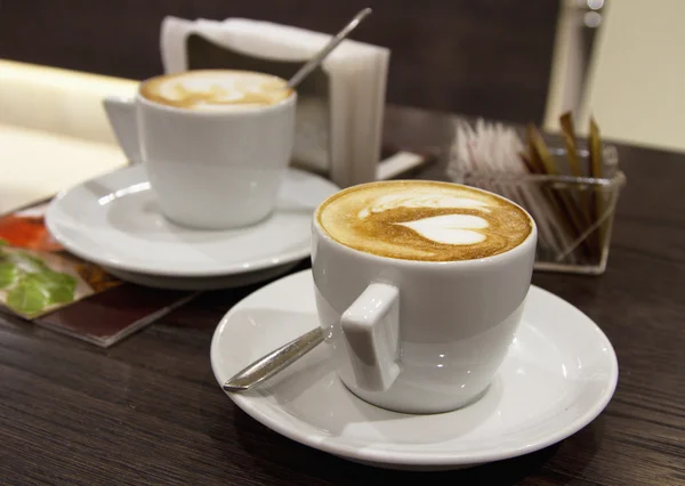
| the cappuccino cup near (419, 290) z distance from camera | 379 mm. |
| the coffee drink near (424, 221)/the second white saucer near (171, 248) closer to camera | The coffee drink. |
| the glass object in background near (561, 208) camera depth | 540 mm. |
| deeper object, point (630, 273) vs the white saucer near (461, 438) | Point (630, 273). |
